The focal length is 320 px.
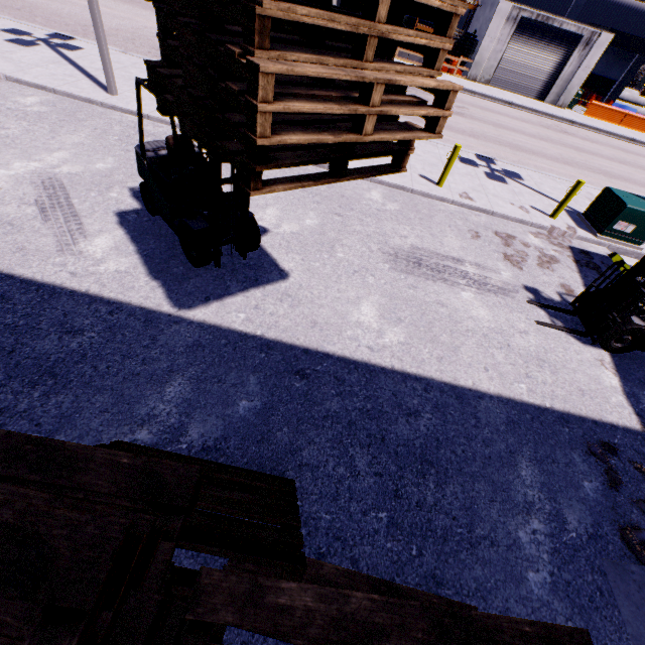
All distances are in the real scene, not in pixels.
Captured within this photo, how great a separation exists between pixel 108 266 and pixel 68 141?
4.68 meters

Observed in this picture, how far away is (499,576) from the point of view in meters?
3.39

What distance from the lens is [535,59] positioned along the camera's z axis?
84.8 ft

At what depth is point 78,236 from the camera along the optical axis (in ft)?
17.9

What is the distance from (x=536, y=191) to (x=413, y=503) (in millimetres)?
12227

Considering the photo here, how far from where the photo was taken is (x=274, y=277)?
5785 millimetres

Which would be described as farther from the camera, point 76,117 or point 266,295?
point 76,117

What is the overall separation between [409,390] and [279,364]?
1.94 meters

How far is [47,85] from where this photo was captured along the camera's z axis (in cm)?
891

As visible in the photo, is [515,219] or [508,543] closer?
[508,543]

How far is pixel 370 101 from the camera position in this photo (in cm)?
237

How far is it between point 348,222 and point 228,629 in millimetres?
7118

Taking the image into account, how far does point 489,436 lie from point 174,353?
4.48 m

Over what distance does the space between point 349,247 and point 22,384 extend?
5.65 m

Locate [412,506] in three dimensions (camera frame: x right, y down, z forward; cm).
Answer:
(103, 210, 368)

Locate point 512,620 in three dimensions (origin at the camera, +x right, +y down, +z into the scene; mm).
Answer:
(927, 1453, 1573)

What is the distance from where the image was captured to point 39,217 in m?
5.57

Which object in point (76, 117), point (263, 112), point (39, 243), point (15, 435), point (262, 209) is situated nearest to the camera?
point (15, 435)

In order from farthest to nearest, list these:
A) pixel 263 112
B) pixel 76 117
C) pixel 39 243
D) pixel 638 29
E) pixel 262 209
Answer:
pixel 638 29
pixel 76 117
pixel 262 209
pixel 39 243
pixel 263 112

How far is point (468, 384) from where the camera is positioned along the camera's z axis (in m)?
5.06

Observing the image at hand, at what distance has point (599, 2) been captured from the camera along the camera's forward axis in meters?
28.3

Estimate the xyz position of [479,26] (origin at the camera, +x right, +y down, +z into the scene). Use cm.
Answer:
(1334, -2518, 2745)

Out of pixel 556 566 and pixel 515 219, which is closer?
pixel 556 566
